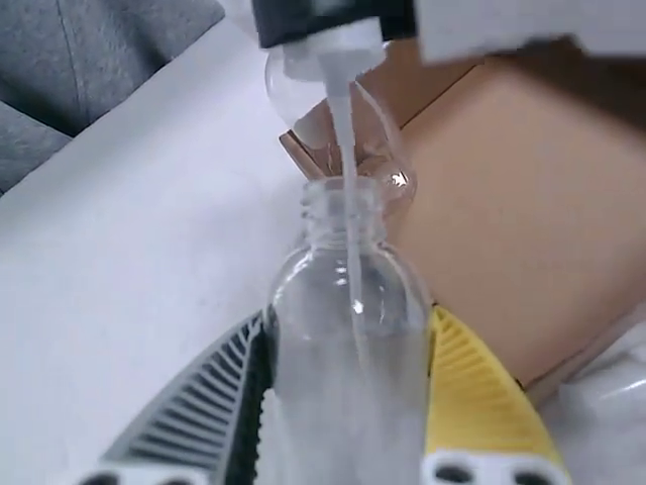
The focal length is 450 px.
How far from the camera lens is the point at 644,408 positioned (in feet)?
0.529

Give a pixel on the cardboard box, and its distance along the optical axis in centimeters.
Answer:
(515, 223), 21.2 centimeters

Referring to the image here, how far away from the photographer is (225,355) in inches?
5.07

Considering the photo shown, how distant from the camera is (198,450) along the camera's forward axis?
0.096 metres

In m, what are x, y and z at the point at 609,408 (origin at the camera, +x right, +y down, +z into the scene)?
(0.103, 0.060, 0.165)

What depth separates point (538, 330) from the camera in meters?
0.187

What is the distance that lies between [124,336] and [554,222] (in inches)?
9.35

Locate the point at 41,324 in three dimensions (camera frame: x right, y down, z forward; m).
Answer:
(-0.184, 0.054, 0.297)

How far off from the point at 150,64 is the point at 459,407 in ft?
1.268

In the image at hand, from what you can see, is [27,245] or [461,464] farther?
[27,245]

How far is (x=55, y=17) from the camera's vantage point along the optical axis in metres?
0.331

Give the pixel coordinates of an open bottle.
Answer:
(338, 254)

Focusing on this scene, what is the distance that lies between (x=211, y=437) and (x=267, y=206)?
0.622 ft

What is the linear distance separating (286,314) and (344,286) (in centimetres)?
2.0

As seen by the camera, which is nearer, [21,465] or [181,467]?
[181,467]

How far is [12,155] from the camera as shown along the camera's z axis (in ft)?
1.265

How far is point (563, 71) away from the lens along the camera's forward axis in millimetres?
243

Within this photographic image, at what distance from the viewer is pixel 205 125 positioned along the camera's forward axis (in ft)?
1.114

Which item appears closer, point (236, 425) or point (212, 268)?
point (236, 425)
